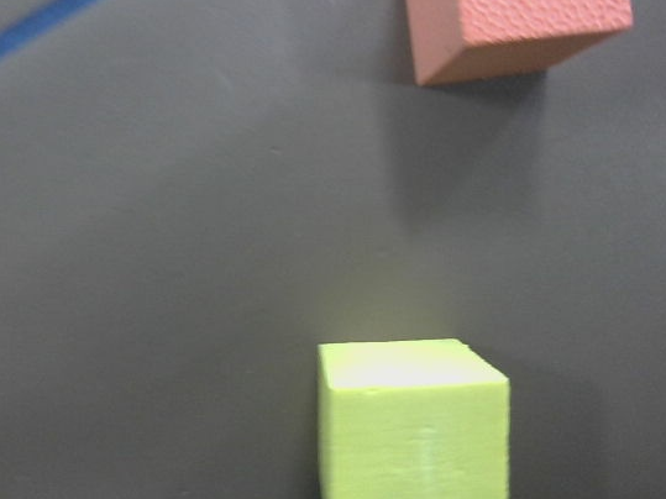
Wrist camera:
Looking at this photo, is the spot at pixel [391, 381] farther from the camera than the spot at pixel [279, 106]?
No
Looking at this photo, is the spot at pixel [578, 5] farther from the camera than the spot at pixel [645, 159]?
No
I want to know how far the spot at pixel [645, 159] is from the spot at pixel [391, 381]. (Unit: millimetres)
About 159 mm
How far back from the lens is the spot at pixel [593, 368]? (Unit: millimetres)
About 266 mm
